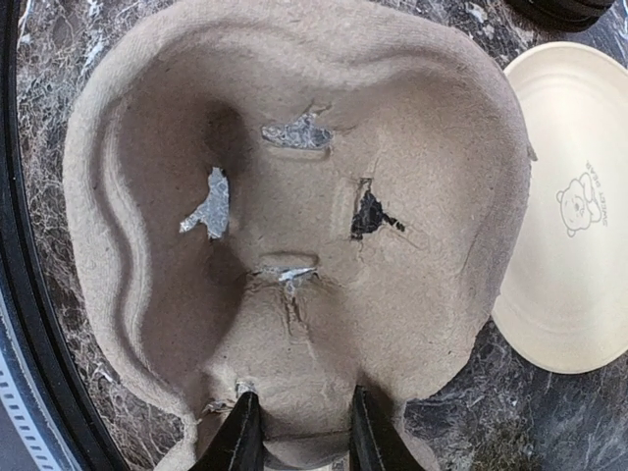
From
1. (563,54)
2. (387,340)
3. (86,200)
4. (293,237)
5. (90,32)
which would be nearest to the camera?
(86,200)

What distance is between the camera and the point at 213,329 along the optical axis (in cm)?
9.4

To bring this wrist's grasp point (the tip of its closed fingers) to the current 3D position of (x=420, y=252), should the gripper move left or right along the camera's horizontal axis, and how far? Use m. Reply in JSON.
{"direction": "right", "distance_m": 0.032}

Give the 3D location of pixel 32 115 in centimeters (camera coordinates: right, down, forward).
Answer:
(-19.8, -8.8, 17.8)

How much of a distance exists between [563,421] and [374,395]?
21.6 cm

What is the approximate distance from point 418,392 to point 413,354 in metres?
0.011

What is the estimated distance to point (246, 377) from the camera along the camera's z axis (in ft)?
0.280

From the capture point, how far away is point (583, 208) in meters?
0.160

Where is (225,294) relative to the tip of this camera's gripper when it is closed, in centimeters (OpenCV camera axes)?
(-2.6, -3.3, 1.2)

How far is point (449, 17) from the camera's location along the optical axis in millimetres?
163

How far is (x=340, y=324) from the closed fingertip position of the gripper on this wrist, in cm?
2.8

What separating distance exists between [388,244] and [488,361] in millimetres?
134

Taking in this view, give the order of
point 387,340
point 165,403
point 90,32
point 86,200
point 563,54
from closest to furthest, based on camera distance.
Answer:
point 86,200 → point 165,403 → point 387,340 → point 563,54 → point 90,32

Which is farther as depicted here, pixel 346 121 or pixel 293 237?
pixel 293 237

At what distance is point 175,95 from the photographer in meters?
0.064

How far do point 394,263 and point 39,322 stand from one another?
0.800ft

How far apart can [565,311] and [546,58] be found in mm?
152

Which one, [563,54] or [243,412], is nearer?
[243,412]

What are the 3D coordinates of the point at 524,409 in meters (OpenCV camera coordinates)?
(0.151, 0.119, 0.176)

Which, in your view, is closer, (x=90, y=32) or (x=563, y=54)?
(x=563, y=54)

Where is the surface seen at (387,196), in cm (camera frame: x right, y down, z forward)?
(2.5, -1.2, 10.1)

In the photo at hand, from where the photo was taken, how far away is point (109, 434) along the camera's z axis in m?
0.190

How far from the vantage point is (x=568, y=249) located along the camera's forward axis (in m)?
0.162

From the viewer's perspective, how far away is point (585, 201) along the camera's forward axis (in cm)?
16.0

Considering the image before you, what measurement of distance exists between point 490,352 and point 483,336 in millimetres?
13

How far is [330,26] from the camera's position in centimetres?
5.1

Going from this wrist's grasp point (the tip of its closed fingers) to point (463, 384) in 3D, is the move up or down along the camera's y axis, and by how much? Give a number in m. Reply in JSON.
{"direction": "down", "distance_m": 0.038}
